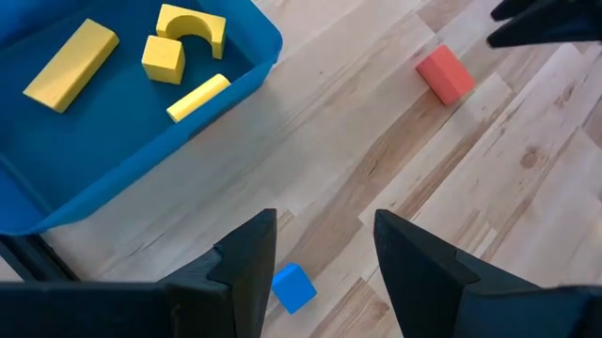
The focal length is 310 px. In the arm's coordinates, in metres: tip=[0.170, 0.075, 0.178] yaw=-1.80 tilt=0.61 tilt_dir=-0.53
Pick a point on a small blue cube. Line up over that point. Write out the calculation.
Small blue cube: pixel (293, 289)
Going straight down, the gripper lands at: (273, 237)
Offset right in the picture: about 0.016 m
Offset up in the picture: about -0.045 m
Picture right, in the arm's axes = (cos(yaw), sin(yaw)) = (cos(-1.80), sin(-1.80)) = (-0.227, -0.974)
Picture up, in the arm's axes = (-sin(yaw), cos(yaw)) = (0.974, -0.227)
Move = offset right * picture right + offset up * picture up = 0.016 * (-0.227, -0.974) + (-0.045) * (0.974, -0.227) = (-0.047, -0.005) m
Target = tip + move = (0.170, 0.075) + (-0.047, -0.005) = (0.123, 0.070) m
Length of the move = sqrt((-0.047)^2 + (-0.005)^2) = 0.047 m
Lined up to begin with (within 0.02 m)? 0.047 >= 0.02, so no
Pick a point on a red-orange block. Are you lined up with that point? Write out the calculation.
Red-orange block: pixel (446, 75)
Going straight down, the gripper lands at: (273, 237)
Offset right in the picture: about 0.191 m
Offset up in the picture: about 0.180 m
Picture right, in the arm's axes = (cos(yaw), sin(yaw)) = (cos(-1.80), sin(-1.80)) = (-0.227, -0.974)
Picture up, in the arm's axes = (-sin(yaw), cos(yaw)) = (0.974, -0.227)
Move = offset right * picture right + offset up * picture up = 0.191 * (-0.227, -0.974) + 0.180 * (0.974, -0.227) = (0.132, -0.227) m
Target = tip + move = (0.170, 0.075) + (0.132, -0.227) = (0.302, -0.152) m
Length of the move = sqrt(0.132^2 + (-0.227)^2) = 0.263 m
Lined up (within 0.02 m)? 0.263 >= 0.02, so no
